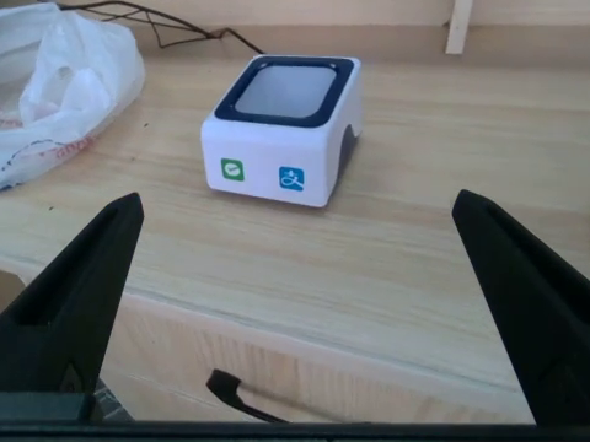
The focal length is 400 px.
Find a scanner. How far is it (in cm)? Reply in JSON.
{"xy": [285, 129], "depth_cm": 27.0}
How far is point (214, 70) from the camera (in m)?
0.513
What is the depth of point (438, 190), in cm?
29.8
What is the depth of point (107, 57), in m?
0.409
